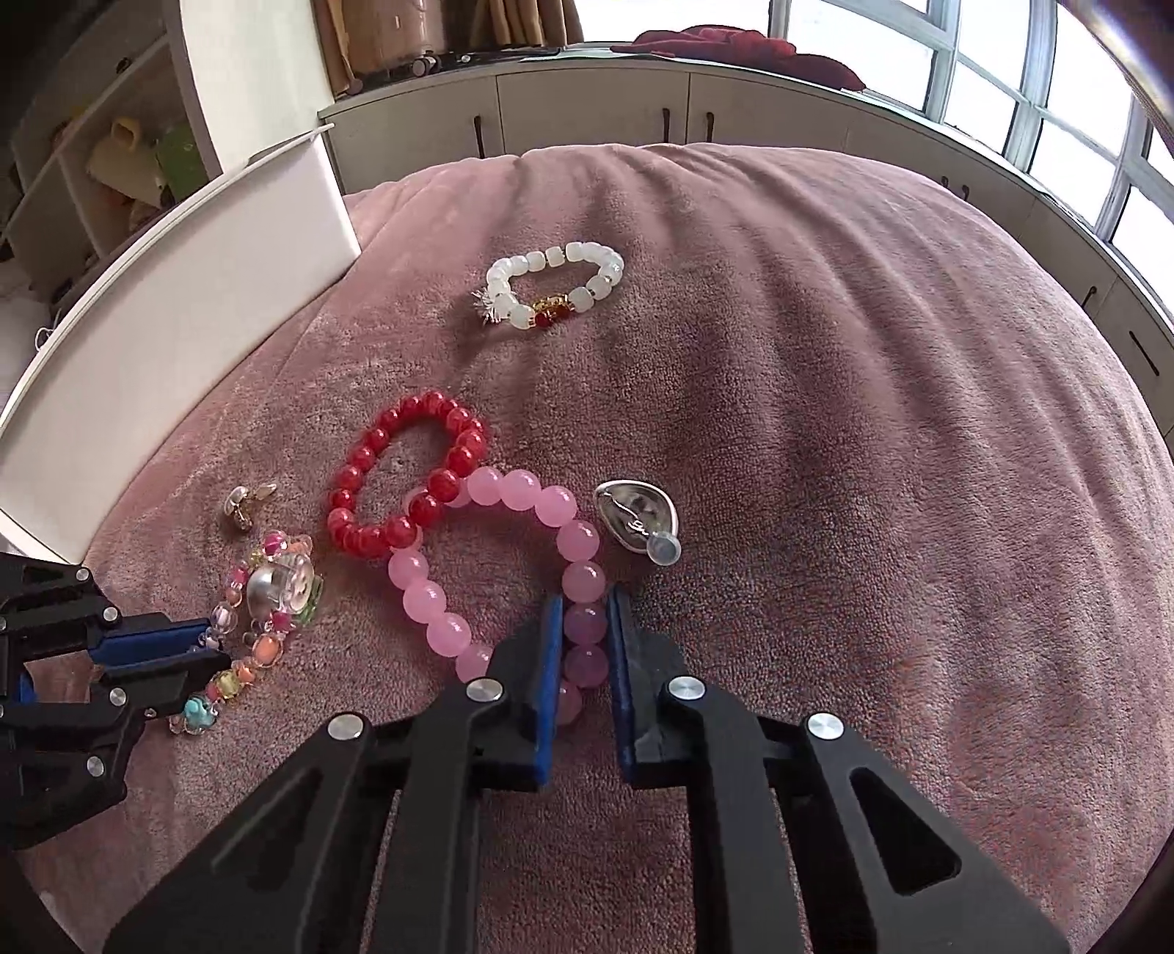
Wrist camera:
estimated width of the silver earring at pixel column 636, row 514 (meters) = 0.018
the silver earring at pixel column 636, row 514 overall length (meters) = 0.026
